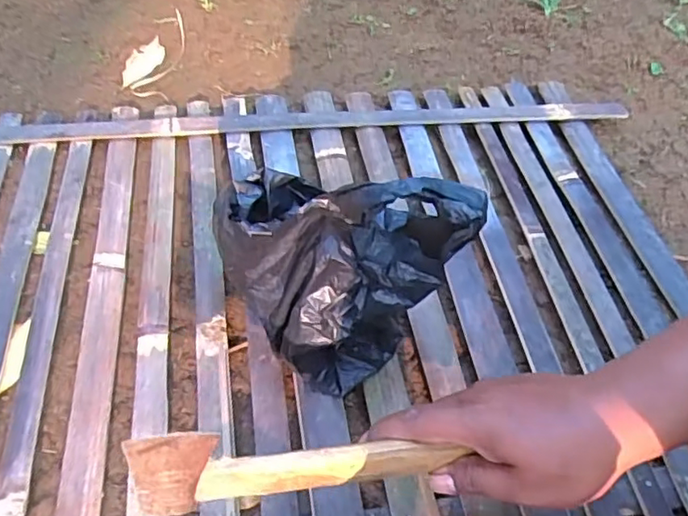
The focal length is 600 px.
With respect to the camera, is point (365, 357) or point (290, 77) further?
point (290, 77)

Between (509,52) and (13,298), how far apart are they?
731 mm

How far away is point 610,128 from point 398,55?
1.014ft

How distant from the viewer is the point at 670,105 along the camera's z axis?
2.675ft

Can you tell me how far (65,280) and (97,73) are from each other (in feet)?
1.133

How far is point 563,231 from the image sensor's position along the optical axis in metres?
0.643

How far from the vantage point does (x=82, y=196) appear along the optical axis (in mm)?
636

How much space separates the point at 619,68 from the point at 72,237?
2.535 feet

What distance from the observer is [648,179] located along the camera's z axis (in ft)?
2.388

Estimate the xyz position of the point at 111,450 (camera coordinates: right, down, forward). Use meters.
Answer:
(-0.187, 0.154, 0.481)

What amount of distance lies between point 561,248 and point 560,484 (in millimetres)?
348

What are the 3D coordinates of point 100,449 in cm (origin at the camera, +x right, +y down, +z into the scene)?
(-18.9, 14.9, 46.5)

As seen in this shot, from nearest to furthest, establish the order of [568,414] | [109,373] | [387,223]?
[568,414], [387,223], [109,373]

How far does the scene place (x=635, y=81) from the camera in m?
0.855

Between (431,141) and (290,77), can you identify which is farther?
(290,77)

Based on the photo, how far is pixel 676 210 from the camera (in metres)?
0.702

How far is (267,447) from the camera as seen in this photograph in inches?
18.61

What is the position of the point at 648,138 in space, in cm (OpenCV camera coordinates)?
(39.5, -15.5, 77.6)

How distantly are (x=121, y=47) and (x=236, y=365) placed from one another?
0.528 m

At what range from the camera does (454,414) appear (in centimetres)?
35.7

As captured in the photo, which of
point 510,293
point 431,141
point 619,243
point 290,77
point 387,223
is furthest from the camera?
point 290,77

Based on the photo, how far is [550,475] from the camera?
337 millimetres

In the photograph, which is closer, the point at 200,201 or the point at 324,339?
the point at 324,339
